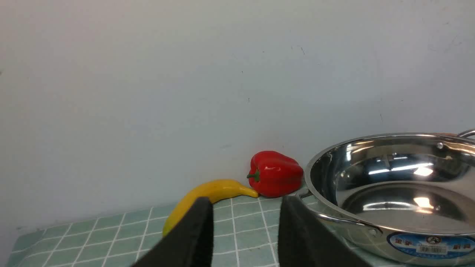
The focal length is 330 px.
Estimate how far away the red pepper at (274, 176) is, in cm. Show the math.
Physical size ≈ 7.9 cm
Edge pixels: (270, 197), (280, 153)
Size in the image = √((280 − 270)² + (197 − 153)²) = 45 px
Distance = focal length × physical size ÷ size in the image = 330 × 7.9 ÷ 45 = 57.9 cm
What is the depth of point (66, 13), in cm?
51.0
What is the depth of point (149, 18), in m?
0.52
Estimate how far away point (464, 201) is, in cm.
47.7
